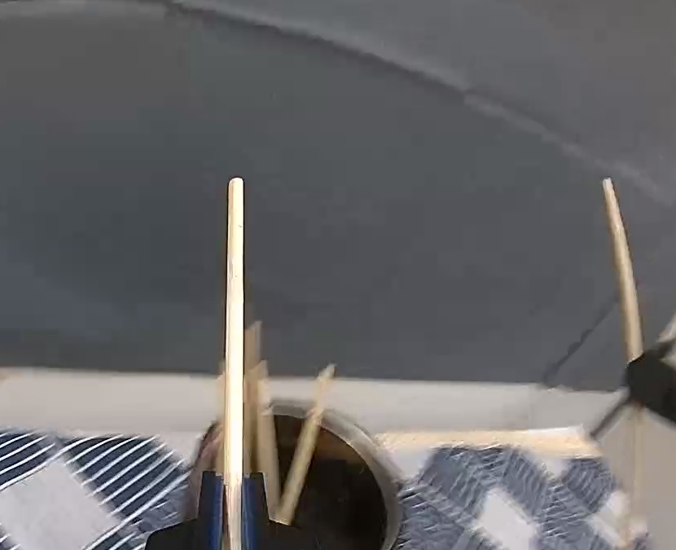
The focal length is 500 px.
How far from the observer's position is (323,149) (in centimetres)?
33.7

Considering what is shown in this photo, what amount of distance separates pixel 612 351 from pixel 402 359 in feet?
1.259

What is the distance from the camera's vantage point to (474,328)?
52.4 centimetres

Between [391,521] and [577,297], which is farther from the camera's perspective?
[577,297]

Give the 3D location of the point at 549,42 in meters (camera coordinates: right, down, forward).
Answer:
(0.170, -0.182, 0.334)

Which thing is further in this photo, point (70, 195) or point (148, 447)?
point (148, 447)

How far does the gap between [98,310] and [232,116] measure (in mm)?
184

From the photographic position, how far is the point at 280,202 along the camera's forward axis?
35.2cm

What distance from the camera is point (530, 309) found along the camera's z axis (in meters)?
0.533

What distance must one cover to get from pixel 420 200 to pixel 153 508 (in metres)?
0.314

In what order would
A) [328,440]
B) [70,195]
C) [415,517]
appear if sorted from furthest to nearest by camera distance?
[415,517] → [70,195] → [328,440]

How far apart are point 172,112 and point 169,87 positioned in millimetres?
16

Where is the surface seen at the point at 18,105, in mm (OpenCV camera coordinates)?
(-180, -110, 242)

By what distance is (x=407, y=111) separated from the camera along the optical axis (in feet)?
1.110

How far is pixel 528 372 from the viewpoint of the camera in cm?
62.8

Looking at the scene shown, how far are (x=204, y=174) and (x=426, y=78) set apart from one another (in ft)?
0.542

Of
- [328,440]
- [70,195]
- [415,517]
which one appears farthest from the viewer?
[415,517]

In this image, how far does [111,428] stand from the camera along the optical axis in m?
0.414

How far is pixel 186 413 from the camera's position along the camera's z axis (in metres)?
0.439

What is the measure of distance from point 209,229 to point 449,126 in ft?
0.628

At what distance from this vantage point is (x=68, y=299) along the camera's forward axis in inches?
13.35

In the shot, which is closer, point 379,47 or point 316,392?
point 379,47

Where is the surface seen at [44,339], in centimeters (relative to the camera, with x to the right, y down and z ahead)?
(-23.6, 4.7, 35.4)
